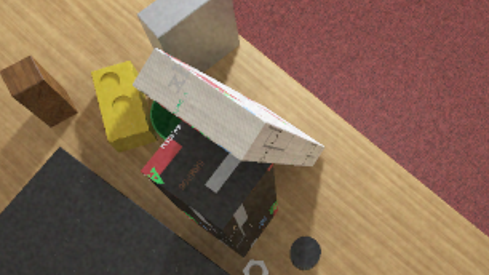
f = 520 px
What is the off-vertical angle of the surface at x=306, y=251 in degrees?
90°.
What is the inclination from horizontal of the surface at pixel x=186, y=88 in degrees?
19°.
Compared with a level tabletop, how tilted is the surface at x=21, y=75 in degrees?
0°.
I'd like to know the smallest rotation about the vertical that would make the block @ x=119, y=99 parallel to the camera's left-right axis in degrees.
73°.
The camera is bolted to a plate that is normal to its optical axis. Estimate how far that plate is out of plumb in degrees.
70°.
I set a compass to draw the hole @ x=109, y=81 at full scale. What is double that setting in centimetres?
2 centimeters.
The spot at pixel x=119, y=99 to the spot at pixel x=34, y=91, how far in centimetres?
7 centimeters.
